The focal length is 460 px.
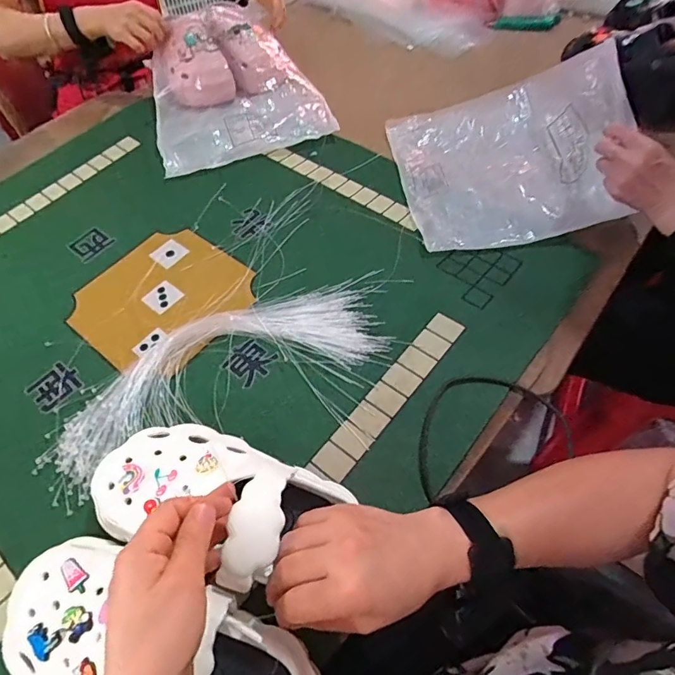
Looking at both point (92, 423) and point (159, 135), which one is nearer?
point (92, 423)

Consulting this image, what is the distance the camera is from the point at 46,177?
78.3 cm

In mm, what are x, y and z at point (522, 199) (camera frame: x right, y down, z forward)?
(266, -198, 658)

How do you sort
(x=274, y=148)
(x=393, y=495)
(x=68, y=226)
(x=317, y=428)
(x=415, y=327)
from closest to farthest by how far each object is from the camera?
1. (x=393, y=495)
2. (x=317, y=428)
3. (x=415, y=327)
4. (x=68, y=226)
5. (x=274, y=148)

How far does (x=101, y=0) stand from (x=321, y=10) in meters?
0.481

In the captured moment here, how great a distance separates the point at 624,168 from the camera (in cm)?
56.0

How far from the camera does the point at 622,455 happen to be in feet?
1.302

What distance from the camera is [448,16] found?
1055 millimetres

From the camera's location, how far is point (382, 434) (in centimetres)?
49.9

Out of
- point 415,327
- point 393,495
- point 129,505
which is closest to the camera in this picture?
point 129,505

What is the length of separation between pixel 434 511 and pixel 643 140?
51.4 cm

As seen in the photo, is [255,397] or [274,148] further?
[274,148]

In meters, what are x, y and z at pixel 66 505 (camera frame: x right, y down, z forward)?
(-0.282, 0.174, 0.478)

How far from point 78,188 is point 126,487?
0.581m

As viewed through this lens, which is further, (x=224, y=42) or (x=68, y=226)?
(x=224, y=42)

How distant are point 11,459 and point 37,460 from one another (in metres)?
0.035

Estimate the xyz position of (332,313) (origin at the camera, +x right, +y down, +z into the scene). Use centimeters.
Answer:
(-0.7, -3.0, 58.2)

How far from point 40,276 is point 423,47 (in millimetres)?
841

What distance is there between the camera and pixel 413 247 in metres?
0.641

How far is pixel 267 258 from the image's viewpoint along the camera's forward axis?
64.5cm

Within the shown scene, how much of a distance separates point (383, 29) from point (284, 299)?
0.756 meters

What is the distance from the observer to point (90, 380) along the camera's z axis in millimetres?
563

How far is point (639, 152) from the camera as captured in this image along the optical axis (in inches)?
20.99
